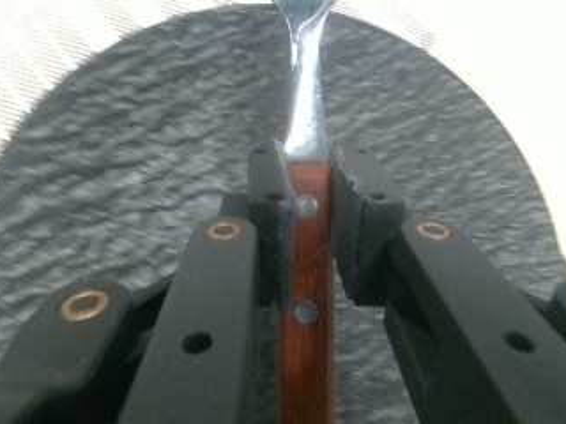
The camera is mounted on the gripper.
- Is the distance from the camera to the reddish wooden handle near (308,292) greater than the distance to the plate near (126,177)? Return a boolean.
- False
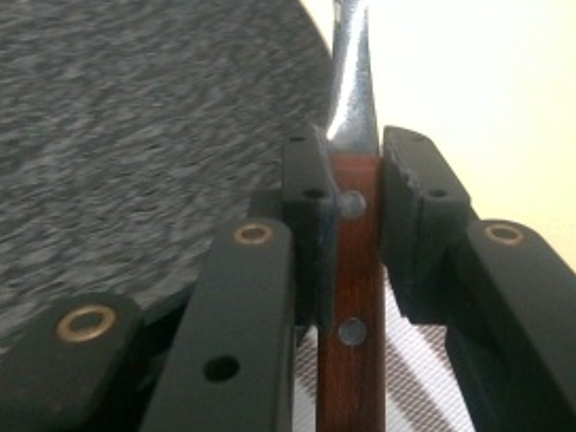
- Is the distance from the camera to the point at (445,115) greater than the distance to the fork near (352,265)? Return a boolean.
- True
